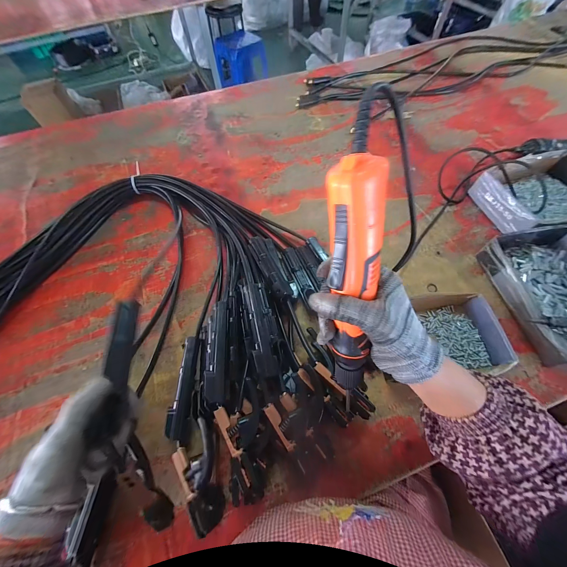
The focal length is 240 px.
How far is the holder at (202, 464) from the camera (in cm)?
37.6
